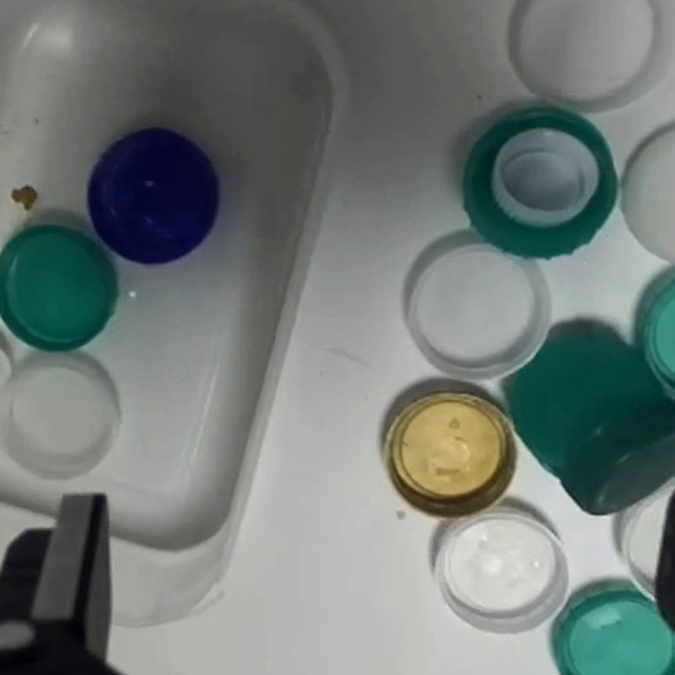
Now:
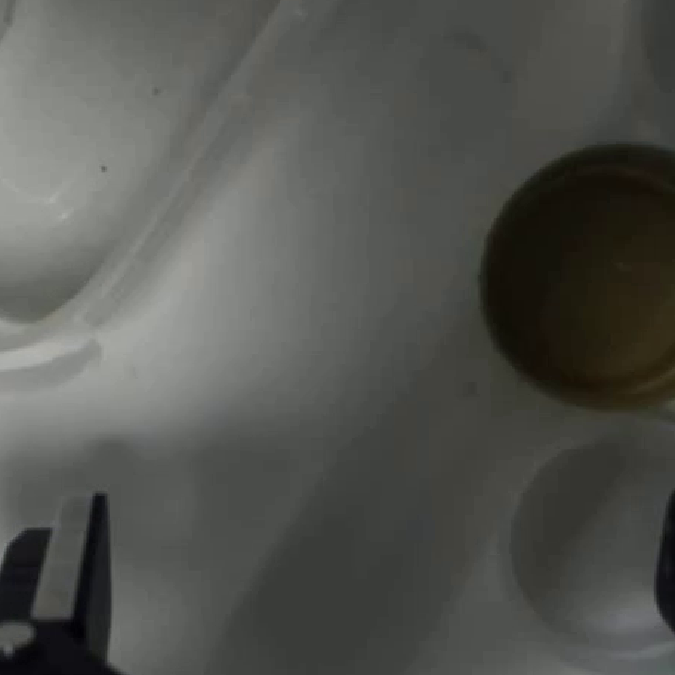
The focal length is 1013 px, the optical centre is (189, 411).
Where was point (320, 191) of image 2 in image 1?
[297, 445]
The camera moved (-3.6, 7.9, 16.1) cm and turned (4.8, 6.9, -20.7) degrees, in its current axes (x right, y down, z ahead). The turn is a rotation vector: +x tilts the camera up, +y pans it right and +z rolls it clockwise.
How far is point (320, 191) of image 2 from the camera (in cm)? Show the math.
In image 1: (297, 445)
Lens distortion: small
Without the rotation = (297, 445) rotated by (-4.8, -6.9, 20.7) degrees = (143, 543)
Parallax in y = 543 - 191 = 352 px
Pixels from centre = 543 - 411 = 132 px
Depth = (focal length * move down - pixels from centre * move ahead) / parallax = (1013 * 7.9 - 132 * 16.1) / 352 = (8002.7 - 2125.2) / 352 = 5877.5 / 352 = 16.7 cm
